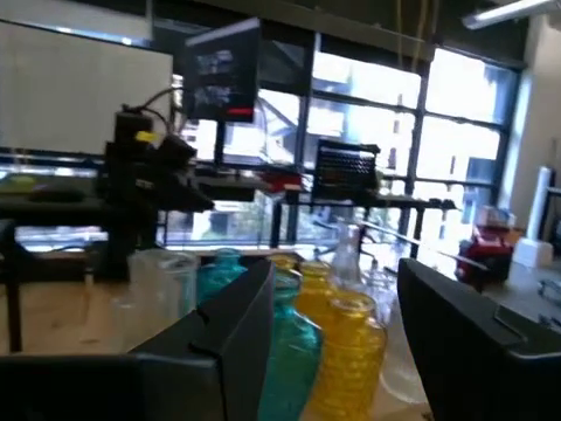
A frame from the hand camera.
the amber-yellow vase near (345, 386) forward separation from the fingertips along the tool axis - 14.9 cm.
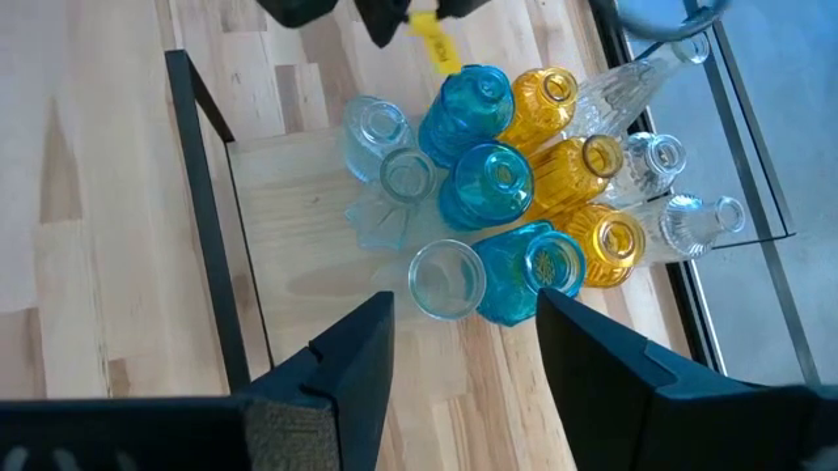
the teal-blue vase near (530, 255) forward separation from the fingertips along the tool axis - 16.3 cm.
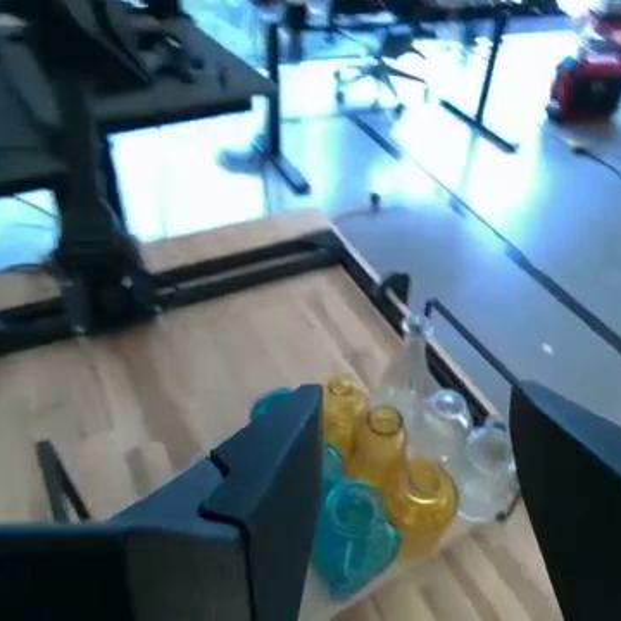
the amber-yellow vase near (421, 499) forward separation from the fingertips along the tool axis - 30.7 cm.
